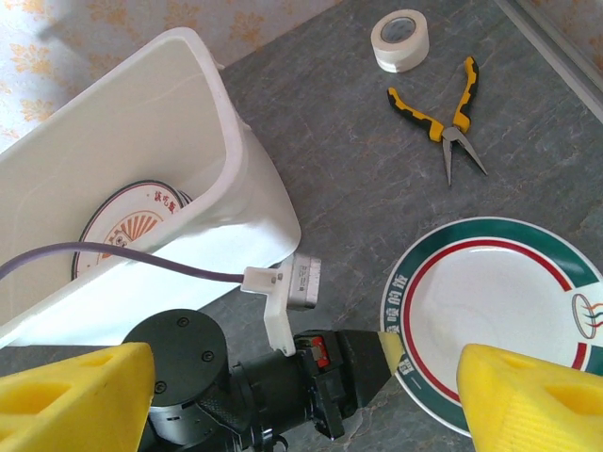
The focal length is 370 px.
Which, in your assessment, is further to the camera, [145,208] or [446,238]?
[145,208]

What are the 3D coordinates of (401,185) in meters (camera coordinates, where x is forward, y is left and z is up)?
(0.406, -0.106, 0.041)

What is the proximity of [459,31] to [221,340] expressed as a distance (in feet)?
1.496

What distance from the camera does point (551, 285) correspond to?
0.313 metres

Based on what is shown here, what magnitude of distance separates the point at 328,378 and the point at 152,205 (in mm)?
336

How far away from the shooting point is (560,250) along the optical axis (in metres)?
0.312

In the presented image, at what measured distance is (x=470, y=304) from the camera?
333 millimetres

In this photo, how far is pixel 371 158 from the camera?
433 mm

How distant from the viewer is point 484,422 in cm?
8.1

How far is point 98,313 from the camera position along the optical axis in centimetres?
34.2

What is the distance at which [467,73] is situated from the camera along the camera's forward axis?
0.423 m

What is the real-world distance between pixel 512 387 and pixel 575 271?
0.300 meters

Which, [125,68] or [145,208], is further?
[145,208]

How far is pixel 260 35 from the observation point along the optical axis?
0.578 metres

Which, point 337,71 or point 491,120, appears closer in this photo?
point 491,120

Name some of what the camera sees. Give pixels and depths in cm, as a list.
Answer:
- white tape roll [399, 40]: 44.5 cm

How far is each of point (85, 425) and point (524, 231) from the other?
1.160 ft

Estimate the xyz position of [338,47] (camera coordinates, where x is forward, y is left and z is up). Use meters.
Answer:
(0.521, -0.047, 0.249)
